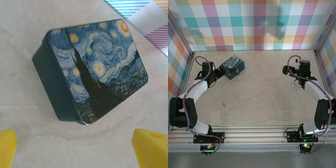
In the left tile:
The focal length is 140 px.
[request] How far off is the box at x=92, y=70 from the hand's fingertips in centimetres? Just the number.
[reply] 11.5
